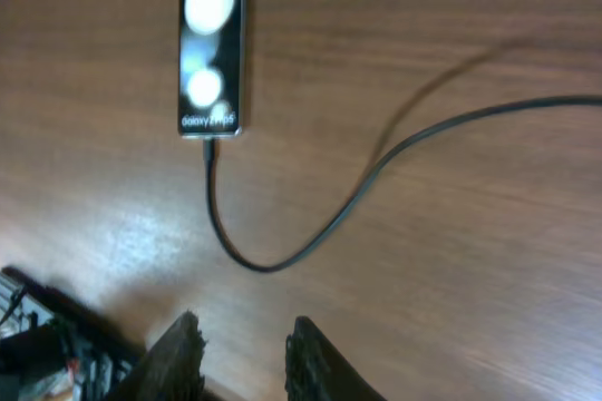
Distance of the phone at pixel (212,18) from the gripper fingertips? Answer: My estimate: 30.0 cm.
